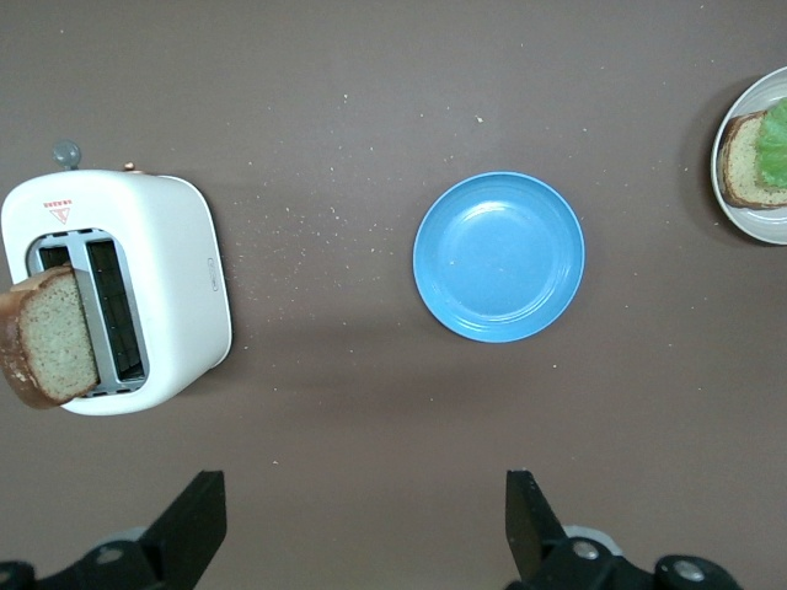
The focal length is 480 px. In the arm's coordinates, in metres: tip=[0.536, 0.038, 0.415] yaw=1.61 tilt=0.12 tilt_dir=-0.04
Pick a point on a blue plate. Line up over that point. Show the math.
Blue plate: at (498, 255)
Going straight down, the gripper lands at: (392, 281)
Offset right in the picture ≈ 0.126 m
Offset up in the picture ≈ 0.030 m
Picture right, in the arm's axes = (cos(yaw), sin(yaw)) = (cos(1.61), sin(1.61)) = (-0.039, 0.999)
Picture up, in the arm's axes = (-sin(yaw), cos(yaw)) = (-0.999, -0.039)
Move = offset right × picture right + offset up × picture up = 0.126 × (-0.039, 0.999) + 0.030 × (-0.999, -0.039) = (-0.035, 0.125) m
Goal = tip + move = (0.536, 0.038) + (-0.035, 0.125) = (0.501, 0.163) m
Length of the move = √((-0.035)² + 0.125²) = 0.130 m
Lined up before moving (within 0.02 m)? 0.130 ≥ 0.02, so no
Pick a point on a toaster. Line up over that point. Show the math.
Toaster: at (135, 234)
Going straight down, the gripper lands at: (392, 281)
Offset right in the picture ≈ -0.217 m
Offset up in the picture ≈ 0.071 m
Picture right, in the arm's axes = (cos(yaw), sin(yaw)) = (cos(1.61), sin(1.61)) = (-0.039, 0.999)
Picture up, in the arm's axes = (-sin(yaw), cos(yaw)) = (-0.999, -0.039)
Move = offset right × picture right + offset up × picture up = -0.217 × (-0.039, 0.999) + 0.071 × (-0.999, -0.039) = (-0.062, -0.220) m
Goal = tip + move = (0.536, 0.038) + (-0.062, -0.220) = (0.474, -0.182) m
Length of the move = √((-0.062)² + (-0.220)²) = 0.229 m
Lined up before moving (within 0.02 m)? 0.229 ≥ 0.02, so no
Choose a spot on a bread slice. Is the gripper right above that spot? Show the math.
Bread slice: at (47, 361)
Going straight down, the gripper lands at: (392, 281)
Offset right in the picture ≈ -0.268 m
Offset up in the picture ≈ -0.025 m
Picture right, in the arm's axes = (cos(yaw), sin(yaw)) = (cos(1.61), sin(1.61)) = (-0.039, 0.999)
Picture up, in the arm's axes = (-sin(yaw), cos(yaw)) = (-0.999, -0.039)
Move = offset right × picture right + offset up × picture up = -0.268 × (-0.039, 0.999) + (-0.025) × (-0.999, -0.039) = (0.035, -0.267) m
Goal = tip + move = (0.536, 0.038) + (0.035, -0.267) = (0.571, -0.229) m
Length of the move = √(0.035² + (-0.267)²) = 0.269 m
Lined up (within 0.02 m)? 0.269 ≥ 0.02, so no
